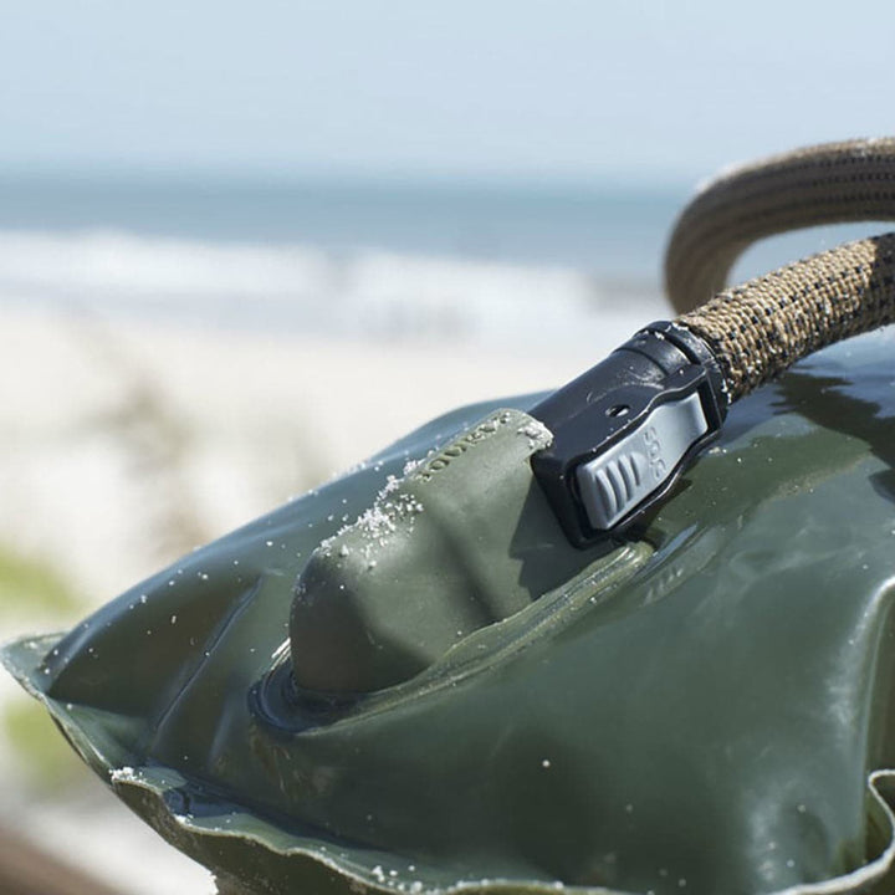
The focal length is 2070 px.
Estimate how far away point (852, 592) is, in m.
0.26
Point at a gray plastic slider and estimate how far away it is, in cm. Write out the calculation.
Location: (639, 461)
Opposite edges: (587, 512), (701, 403)
Apparent size = √((701 − 587)² + (512 − 403)²) = 158 px
Real size ≈ 2.1 cm
Depth = focal length × real size ÷ apparent size = 2070 × 2.1 ÷ 158 = 27.5 cm
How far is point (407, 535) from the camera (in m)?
0.27
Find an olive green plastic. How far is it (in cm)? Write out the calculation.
Location: (431, 562)
Opposite edges: (295, 676), (551, 440)
Apparent size = √((551 − 295)² + (676 − 440)²) = 348 px
Real size ≈ 4.6 cm
Depth = focal length × real size ÷ apparent size = 2070 × 4.6 ÷ 348 = 27.4 cm
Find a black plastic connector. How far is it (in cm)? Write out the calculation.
Location: (628, 430)
Opposite edges: (558, 517), (700, 338)
Apparent size = √((700 − 558)² + (517 − 338)²) = 228 px
Real size ≈ 3.1 cm
Depth = focal length × real size ÷ apparent size = 2070 × 3.1 ÷ 228 = 28.1 cm
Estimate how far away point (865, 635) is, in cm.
25.6
